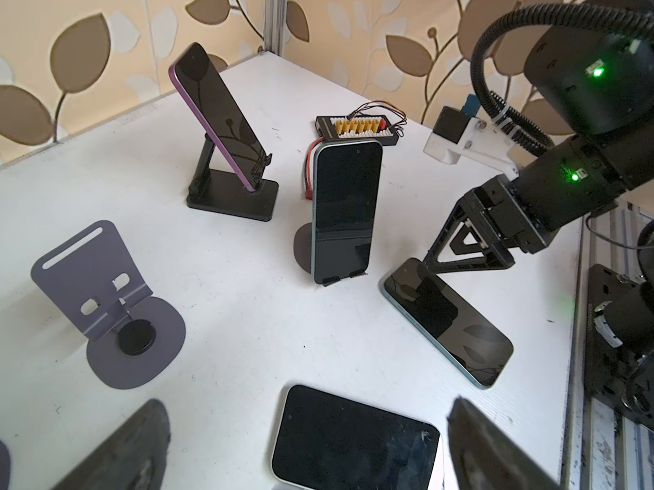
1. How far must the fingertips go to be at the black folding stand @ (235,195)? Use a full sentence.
Measured from the fingertips, the black folding stand @ (235,195) is 370 mm away.
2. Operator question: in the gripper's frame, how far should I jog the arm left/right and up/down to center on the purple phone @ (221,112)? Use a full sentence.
Aligning the claw with the purple phone @ (221,112) in the gripper frame takes 93 mm to the left and 48 mm up.
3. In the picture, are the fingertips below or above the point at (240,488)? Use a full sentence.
The fingertips appear above the point at (240,488) in the picture.
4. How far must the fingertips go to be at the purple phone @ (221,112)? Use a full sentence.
Measured from the fingertips, the purple phone @ (221,112) is 322 mm away.
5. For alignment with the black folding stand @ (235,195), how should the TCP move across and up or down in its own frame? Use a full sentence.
The alignment correction needed for the black folding stand @ (235,195) in the end effector's frame is 98 mm to the left and 58 mm down.
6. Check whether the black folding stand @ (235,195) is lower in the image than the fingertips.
No.
